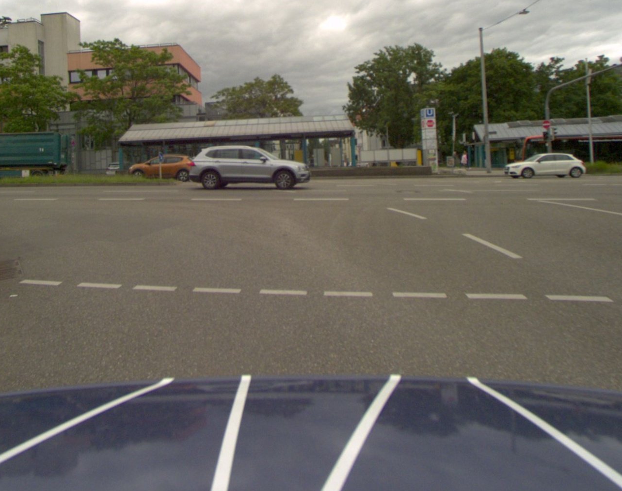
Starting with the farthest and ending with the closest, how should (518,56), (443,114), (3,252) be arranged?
(443,114) > (518,56) > (3,252)

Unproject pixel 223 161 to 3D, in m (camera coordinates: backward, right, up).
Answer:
(-16.08, -3.30, 3.10)

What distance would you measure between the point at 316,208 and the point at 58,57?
5276 cm

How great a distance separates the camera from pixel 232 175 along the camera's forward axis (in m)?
16.6

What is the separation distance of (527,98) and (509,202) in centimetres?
6494

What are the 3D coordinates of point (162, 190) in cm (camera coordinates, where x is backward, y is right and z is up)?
(-1725, -609, 218)

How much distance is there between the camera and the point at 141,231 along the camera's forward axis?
845cm

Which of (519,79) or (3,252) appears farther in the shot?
(519,79)

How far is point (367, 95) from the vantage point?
243 ft

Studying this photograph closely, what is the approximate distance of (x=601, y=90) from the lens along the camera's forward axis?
63.5 metres

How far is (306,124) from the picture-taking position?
3370cm

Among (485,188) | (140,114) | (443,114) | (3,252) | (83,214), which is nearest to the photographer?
(3,252)

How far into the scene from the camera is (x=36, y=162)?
94.3 feet

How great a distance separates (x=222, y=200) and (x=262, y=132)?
796 inches

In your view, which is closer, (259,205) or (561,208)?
(561,208)

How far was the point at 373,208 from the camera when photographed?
35.5 ft

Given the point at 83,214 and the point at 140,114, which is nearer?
the point at 83,214

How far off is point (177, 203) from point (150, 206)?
88 centimetres

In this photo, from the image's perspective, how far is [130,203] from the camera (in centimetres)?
1260

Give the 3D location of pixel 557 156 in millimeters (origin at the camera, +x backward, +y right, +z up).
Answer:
(-26429, 13574, 5139)

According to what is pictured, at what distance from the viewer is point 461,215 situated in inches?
379

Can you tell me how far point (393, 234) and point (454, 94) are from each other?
62.0m

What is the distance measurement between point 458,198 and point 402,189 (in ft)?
10.4
